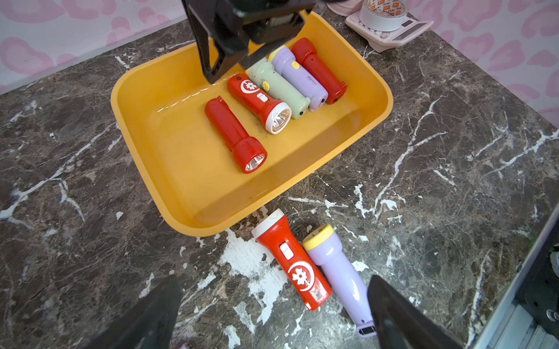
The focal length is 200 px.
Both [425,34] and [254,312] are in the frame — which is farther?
[425,34]

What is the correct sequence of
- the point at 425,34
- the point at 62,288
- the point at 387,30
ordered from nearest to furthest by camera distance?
the point at 62,288
the point at 387,30
the point at 425,34

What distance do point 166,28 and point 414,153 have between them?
1.735 feet

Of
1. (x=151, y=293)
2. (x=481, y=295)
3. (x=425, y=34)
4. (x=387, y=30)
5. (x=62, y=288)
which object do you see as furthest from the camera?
(x=425, y=34)

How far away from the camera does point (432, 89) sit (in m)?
0.40

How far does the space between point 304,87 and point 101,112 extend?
0.34 metres

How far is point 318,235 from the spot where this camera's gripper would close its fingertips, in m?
0.15

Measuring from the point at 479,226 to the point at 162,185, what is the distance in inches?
18.53

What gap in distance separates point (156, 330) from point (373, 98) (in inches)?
13.91

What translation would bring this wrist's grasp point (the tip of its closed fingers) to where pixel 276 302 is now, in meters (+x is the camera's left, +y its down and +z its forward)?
(-0.003, 0.105, 0.154)

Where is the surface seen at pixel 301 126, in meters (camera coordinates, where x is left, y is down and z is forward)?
(-0.046, -0.076, 0.338)

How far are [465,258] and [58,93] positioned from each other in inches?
27.14

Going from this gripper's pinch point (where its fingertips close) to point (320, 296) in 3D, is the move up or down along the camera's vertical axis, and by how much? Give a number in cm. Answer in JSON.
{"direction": "down", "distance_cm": 8.4}

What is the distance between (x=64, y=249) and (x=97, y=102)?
0.22 metres

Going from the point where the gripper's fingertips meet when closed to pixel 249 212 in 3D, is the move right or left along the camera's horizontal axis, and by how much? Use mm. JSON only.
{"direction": "left", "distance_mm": 28}

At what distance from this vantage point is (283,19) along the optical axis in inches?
6.32

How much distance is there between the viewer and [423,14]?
1.671 feet

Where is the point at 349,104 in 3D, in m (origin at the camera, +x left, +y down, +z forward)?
(-0.135, -0.117, 0.354)

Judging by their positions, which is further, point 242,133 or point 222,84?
point 222,84

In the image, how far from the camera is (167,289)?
0.268ft

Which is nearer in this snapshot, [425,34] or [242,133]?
[242,133]

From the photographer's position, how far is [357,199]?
305 mm

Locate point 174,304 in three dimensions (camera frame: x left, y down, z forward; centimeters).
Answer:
(4.5, 5.6, 8.8)

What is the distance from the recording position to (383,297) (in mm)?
83

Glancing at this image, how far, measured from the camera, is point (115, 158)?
0.975ft

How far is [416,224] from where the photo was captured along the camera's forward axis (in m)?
0.30

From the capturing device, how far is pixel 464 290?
0.27 metres
